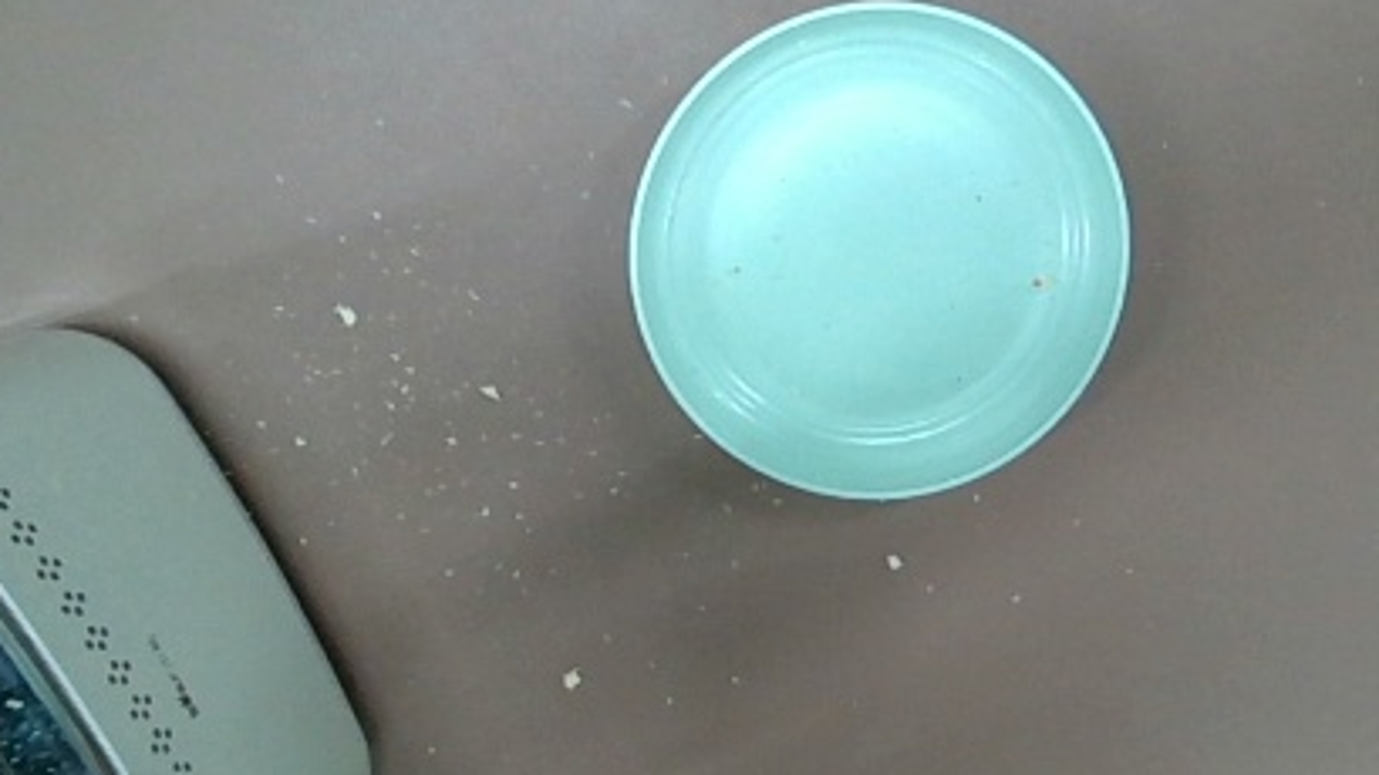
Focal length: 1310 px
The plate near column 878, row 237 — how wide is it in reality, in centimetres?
Approx. 19.8cm
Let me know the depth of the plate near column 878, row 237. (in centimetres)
Approx. 53.2cm
